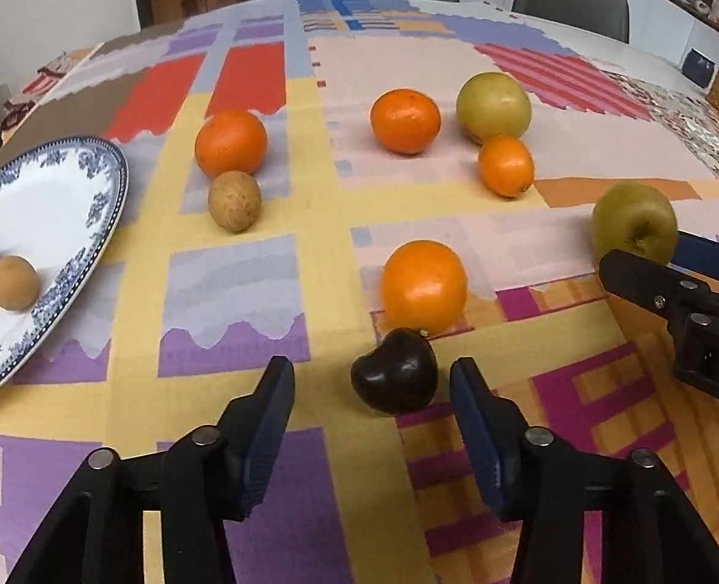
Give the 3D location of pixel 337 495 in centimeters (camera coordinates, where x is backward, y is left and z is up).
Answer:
(-10.8, 0.8, -6.6)

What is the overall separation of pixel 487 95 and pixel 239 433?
0.683 ft

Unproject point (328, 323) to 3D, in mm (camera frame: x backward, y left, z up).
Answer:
(-143, 12, -12)

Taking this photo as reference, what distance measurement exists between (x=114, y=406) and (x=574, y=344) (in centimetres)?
18.9

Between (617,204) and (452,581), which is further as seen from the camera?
(617,204)

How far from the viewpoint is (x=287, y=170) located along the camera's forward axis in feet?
0.64

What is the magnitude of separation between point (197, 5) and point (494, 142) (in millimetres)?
1332

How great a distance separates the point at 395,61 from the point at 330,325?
0.28 m

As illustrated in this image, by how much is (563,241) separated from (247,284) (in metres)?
0.16

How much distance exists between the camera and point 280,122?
22.6 cm

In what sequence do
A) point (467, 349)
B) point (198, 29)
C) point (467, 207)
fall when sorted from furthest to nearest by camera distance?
point (198, 29)
point (467, 207)
point (467, 349)

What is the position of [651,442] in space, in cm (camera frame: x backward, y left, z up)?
(-11.2, -12.2, -6.6)

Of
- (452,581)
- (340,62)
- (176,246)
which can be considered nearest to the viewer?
(452,581)

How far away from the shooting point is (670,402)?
122 mm

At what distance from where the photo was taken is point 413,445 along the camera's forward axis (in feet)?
0.39

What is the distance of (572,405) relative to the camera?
0.12 meters

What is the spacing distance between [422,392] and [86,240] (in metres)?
0.17

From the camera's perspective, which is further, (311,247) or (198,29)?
(198,29)

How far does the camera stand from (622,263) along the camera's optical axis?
12.4cm

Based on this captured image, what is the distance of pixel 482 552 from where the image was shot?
95 mm

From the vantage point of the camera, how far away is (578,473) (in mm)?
61

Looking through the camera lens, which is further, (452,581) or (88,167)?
(88,167)

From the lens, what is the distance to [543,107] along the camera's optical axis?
0.869 ft
